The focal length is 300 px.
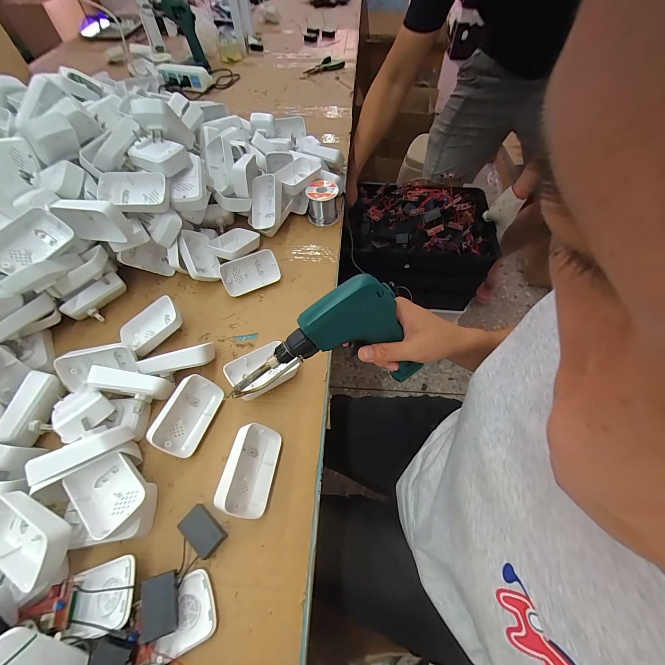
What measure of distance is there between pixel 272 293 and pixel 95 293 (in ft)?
0.902

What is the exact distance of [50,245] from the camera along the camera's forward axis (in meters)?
0.425

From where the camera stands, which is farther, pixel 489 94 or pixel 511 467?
pixel 489 94

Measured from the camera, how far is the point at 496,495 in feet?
0.778

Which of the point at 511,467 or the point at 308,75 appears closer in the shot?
the point at 511,467

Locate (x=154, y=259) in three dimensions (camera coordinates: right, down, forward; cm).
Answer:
(-31.8, -13.1, 53.1)

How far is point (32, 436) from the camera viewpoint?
37.8 centimetres

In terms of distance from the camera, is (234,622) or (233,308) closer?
(234,622)

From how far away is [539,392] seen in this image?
0.816 ft

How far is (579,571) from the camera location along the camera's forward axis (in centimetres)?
16.9

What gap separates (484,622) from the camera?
0.687ft

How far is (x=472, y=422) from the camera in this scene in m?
0.283

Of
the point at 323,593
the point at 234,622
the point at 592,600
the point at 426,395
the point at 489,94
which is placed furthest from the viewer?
the point at 489,94

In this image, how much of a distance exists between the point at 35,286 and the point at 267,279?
0.321 m

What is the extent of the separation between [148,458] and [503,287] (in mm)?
1631

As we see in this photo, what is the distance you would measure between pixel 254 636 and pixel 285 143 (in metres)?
0.828

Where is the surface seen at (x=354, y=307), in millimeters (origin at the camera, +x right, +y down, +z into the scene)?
(20, -23, 275)

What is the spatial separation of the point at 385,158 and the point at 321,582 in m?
1.755

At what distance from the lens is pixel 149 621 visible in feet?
0.922

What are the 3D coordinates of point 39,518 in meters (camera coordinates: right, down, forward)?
(-0.293, 0.186, 0.297)

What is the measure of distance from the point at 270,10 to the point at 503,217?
4.546 feet

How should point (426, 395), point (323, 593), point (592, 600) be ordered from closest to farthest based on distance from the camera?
point (592, 600), point (323, 593), point (426, 395)

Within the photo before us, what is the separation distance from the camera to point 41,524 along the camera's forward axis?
293 millimetres
